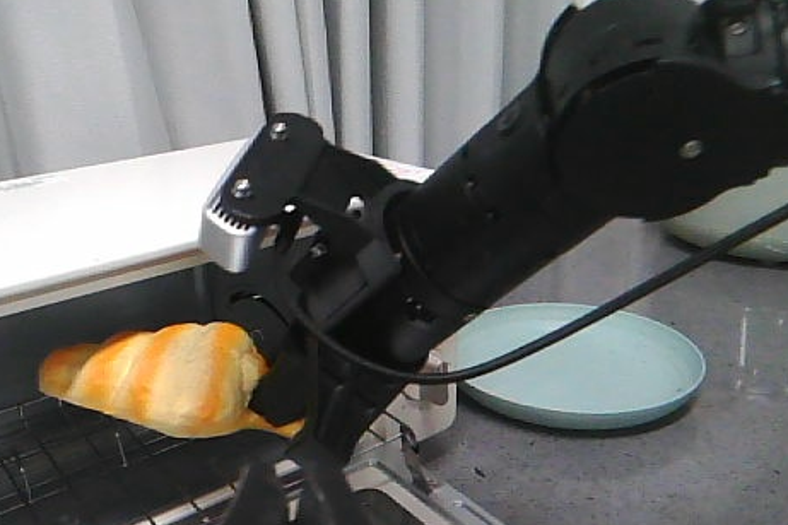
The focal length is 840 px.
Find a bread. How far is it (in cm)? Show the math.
Position in the image: (182, 380)
Endpoints: (170, 325), (170, 435)
Size in pixels = 435 − 325 = 110 px
True size ≈ 5.5 cm
Distance = focal length × true size ÷ size in pixels = 840 × 5.5 ÷ 110 = 42.0 cm
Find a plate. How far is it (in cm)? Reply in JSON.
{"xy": [626, 371], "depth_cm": 68.1}
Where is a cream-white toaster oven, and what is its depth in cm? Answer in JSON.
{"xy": [19, 524], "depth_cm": 46.9}
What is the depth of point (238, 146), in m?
0.629
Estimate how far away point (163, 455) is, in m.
0.530
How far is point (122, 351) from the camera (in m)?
0.425
